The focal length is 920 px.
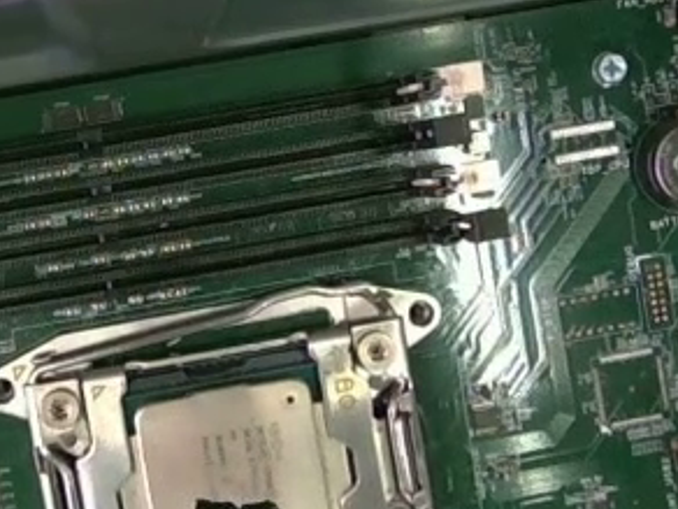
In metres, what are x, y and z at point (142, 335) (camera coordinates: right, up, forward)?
(-0.043, -0.018, 0.199)

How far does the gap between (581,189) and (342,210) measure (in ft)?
0.182

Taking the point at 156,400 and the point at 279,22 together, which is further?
the point at 156,400

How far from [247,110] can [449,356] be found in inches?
2.81

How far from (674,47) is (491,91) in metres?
0.044

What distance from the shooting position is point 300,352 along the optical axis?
20.5cm

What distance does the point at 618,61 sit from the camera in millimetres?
217

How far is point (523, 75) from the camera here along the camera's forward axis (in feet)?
0.700

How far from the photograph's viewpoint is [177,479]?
7.79 inches

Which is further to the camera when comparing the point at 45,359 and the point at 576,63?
the point at 576,63

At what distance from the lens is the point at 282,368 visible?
0.662ft

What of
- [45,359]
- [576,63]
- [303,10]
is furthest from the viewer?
[576,63]

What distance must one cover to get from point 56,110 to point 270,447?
0.086 metres

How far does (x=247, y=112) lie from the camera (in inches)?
7.83

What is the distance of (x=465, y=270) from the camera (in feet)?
0.704

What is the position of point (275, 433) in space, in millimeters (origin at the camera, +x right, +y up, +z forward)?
(-14, -38, 201)

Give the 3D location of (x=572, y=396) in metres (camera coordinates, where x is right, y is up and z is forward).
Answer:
(0.052, -0.031, 0.223)

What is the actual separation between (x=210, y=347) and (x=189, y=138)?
4.6 cm

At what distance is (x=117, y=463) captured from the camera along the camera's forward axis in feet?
0.642

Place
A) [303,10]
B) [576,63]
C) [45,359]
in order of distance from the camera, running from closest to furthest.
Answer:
[303,10] → [45,359] → [576,63]

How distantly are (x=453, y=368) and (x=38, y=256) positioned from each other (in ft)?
0.314

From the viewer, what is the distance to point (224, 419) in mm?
198

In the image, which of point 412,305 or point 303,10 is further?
point 412,305
